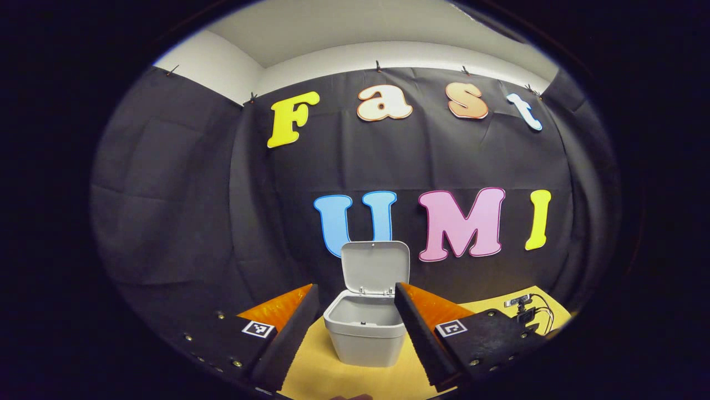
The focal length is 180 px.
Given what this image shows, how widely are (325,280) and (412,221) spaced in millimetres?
529

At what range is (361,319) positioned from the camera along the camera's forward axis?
0.518 meters

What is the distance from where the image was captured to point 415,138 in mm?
624

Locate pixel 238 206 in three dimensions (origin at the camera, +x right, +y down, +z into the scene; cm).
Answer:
(-56.8, 1.5, 73.8)

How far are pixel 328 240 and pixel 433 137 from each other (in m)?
0.649

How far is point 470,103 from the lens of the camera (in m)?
0.533

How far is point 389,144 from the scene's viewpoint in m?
0.660

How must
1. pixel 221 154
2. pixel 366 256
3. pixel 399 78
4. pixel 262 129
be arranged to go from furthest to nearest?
pixel 262 129
pixel 221 154
pixel 399 78
pixel 366 256

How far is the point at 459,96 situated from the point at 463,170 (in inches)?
15.90

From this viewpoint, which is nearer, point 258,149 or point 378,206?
point 378,206

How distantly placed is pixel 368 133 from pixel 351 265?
0.575 meters

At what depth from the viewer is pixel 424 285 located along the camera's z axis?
0.659 meters

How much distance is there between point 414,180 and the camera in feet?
2.086

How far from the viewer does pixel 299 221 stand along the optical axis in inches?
30.69

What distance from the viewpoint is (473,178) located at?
21.93 inches

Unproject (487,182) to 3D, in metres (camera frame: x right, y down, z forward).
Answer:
(0.510, -0.094, 0.538)

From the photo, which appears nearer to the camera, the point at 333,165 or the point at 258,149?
the point at 333,165

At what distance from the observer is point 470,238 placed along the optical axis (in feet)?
1.876

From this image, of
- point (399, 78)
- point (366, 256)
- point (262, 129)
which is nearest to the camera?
point (366, 256)

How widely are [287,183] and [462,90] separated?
3.158 feet

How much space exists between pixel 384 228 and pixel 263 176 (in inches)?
25.25

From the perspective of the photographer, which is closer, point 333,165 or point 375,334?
point 375,334

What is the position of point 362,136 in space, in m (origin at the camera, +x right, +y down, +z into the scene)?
(0.032, -0.317, 0.690)
